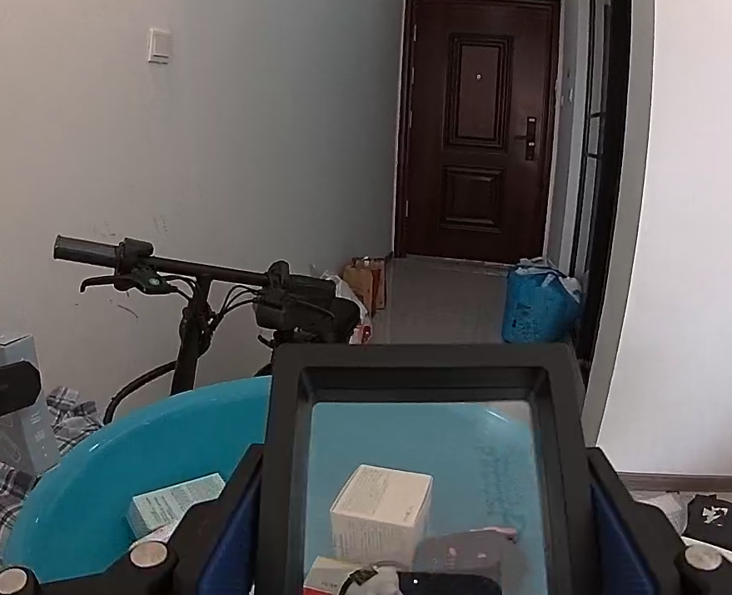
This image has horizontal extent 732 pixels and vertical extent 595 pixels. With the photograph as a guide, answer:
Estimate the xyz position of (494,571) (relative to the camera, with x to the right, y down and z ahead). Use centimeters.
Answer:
(2.3, 5.2, 8.5)

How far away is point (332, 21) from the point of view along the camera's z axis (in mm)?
2292

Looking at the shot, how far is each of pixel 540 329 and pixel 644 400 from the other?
3.816 ft

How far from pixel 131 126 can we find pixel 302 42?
1.14m

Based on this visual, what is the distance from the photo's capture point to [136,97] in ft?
3.75

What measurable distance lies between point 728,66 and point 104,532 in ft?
5.06

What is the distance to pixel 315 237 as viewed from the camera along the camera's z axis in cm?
252.0

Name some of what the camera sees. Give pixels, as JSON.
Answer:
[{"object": "black square-framed clear lid", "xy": [427, 497]}]

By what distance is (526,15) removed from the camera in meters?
3.40

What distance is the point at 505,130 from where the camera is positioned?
3.74m

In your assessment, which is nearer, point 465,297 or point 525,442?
point 525,442

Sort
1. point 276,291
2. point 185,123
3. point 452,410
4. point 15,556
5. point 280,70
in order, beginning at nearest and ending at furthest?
1. point 452,410
2. point 15,556
3. point 276,291
4. point 185,123
5. point 280,70

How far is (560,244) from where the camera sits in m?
3.15

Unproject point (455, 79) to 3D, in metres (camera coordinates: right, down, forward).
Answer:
(0.665, -1.719, 3.732)

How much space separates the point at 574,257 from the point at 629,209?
1.65 metres

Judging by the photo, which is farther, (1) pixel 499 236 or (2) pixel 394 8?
(1) pixel 499 236

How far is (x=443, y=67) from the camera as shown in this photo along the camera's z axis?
146.59 inches

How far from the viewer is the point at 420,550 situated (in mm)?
90
